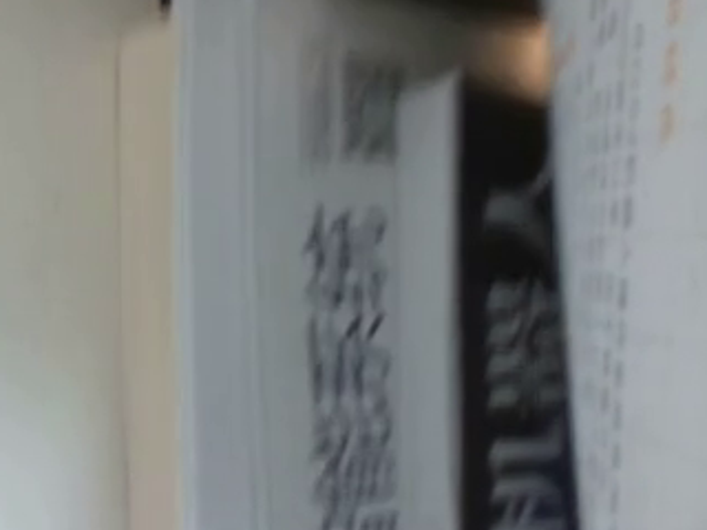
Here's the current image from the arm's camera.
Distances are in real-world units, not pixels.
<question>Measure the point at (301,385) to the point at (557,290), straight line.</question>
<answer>Approx. 7.5 centimetres</answer>
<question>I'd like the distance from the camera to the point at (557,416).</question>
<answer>Approx. 32.1 centimetres</answer>
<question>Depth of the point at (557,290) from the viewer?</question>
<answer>Approx. 32.6 centimetres</answer>
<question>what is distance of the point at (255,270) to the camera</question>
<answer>Approx. 28.0 centimetres</answer>
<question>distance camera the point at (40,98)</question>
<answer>Approx. 30.0 centimetres</answer>
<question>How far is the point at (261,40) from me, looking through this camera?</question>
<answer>Approx. 28.5 centimetres</answer>
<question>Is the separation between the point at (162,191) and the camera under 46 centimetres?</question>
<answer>Yes</answer>
